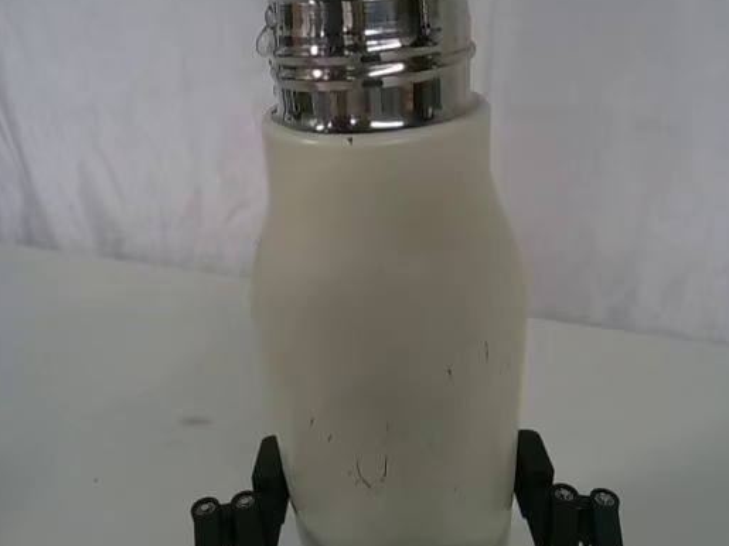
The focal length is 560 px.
Is the thermos located at column 389, row 306 farther from the camera than pixel column 194, row 453? Yes or no? No.
please estimate depth for pixel column 65, row 391
Answer in a sentence. Relative to the camera, pixel column 65, row 391 sits at a depth of 37.9cm.
If I'm looking through this camera, how far away is pixel column 327, row 122? Answer in a sentence. Looking through the camera, pixel column 327, row 122 is about 11.1cm away.
For pixel column 0, row 300 and pixel column 722, row 539, which is farther from the camera? Answer in a sentence. Of the pair pixel column 0, row 300 and pixel column 722, row 539, the one farther out is pixel column 0, row 300.
Depth reading at pixel column 193, row 88? Answer in a sentence. Pixel column 193, row 88 lies at roughly 49.8cm from the camera.
How far back from the lens is pixel column 624, row 81? Answer in a sentence. In this image, the depth of pixel column 624, row 81 is roughly 36.3cm.
Length of the straight line joining the thermos located at column 389, row 306 and pixel column 194, row 453? Answer in a sentence. The Euclidean distance from the thermos located at column 389, row 306 to pixel column 194, row 453 measures 24.2cm.
